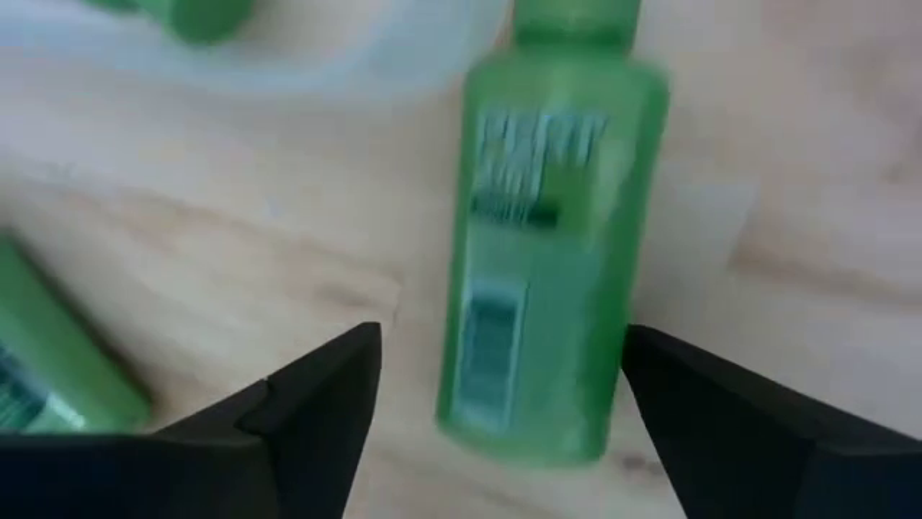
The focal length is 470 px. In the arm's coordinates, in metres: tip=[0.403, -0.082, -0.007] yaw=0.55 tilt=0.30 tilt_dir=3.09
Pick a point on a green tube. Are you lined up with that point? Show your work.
Green tube: at (555, 260)
Going straight down, the gripper lands at: (507, 342)
Error right in the image ≈ 0.011 m
Error up in the image ≈ 0.024 m
Image right, in the arm's axes = (cos(yaw), sin(yaw)) = (cos(0.55), sin(0.55)) = (0.853, 0.523)
Image up, in the arm's axes = (-sin(yaw), cos(yaw)) = (-0.523, 0.853)
Move = error right × image right + error up × image up = 0.011 × (0.853, 0.523) + 0.024 × (-0.523, 0.853) = (-0.003, 0.026) m
New position = tip + move = (0.403, -0.082) + (-0.003, 0.026) = (0.400, -0.056) m
Length of the move = √((-0.003)² + 0.026²) = 0.026 m
Lined up (within 0.02 m)? 0.026 ≥ 0.02, so no
